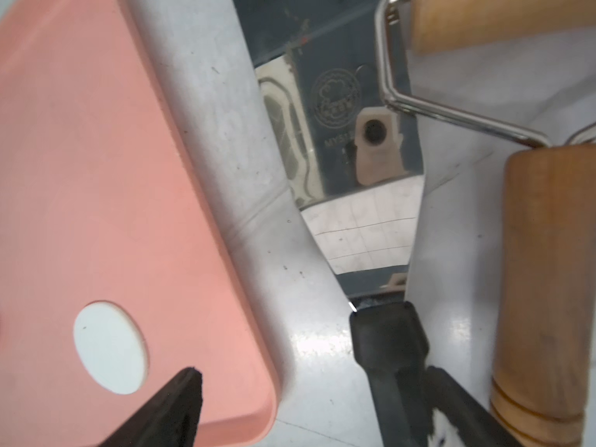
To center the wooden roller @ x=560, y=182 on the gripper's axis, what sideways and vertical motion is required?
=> right 76 mm and up 65 mm
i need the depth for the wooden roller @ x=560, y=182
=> 82 mm
